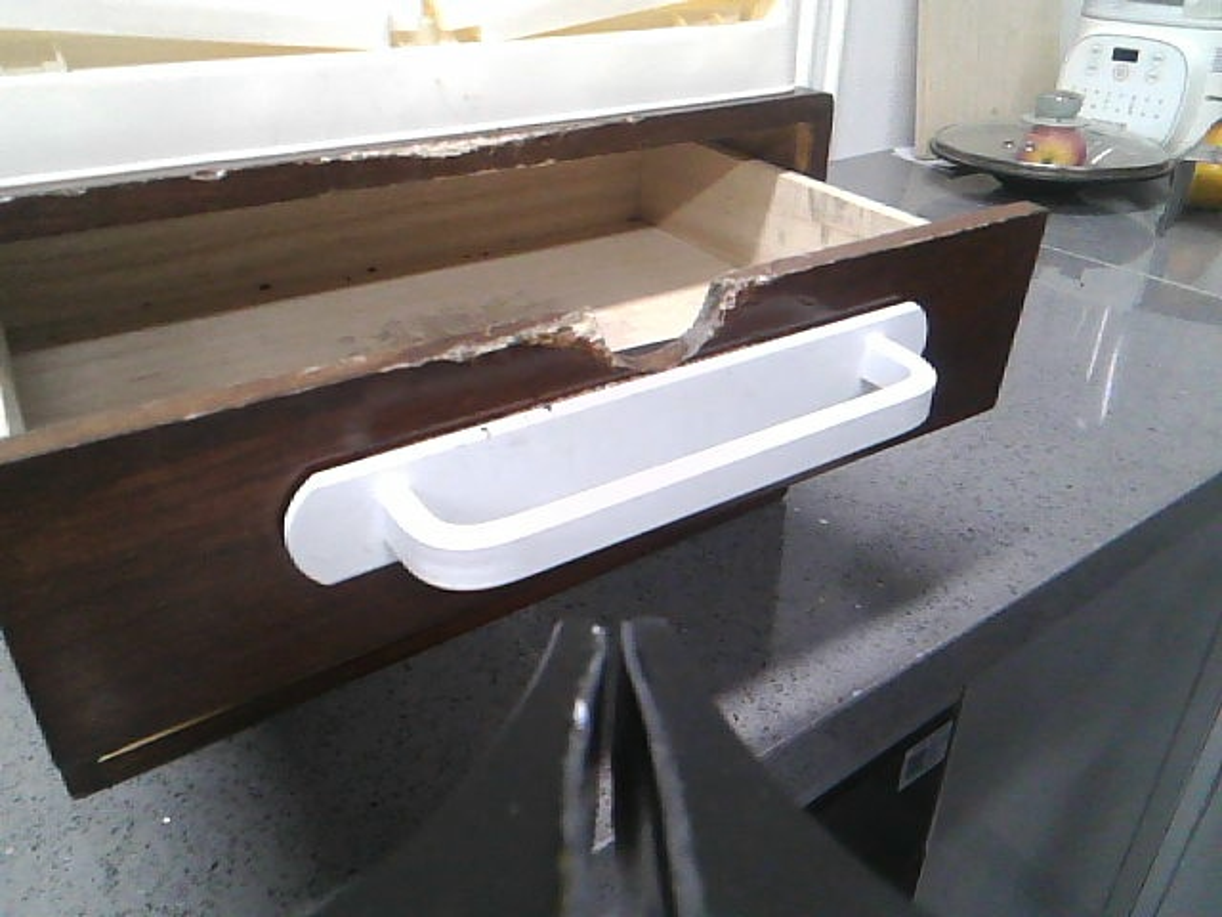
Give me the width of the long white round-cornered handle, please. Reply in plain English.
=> Just about 0.039 meters.
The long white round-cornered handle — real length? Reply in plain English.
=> Looks like 0.180 meters.
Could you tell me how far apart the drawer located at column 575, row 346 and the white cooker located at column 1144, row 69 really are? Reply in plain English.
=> 1.265 meters
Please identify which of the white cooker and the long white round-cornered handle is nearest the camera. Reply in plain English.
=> Pretty sure it's the long white round-cornered handle.
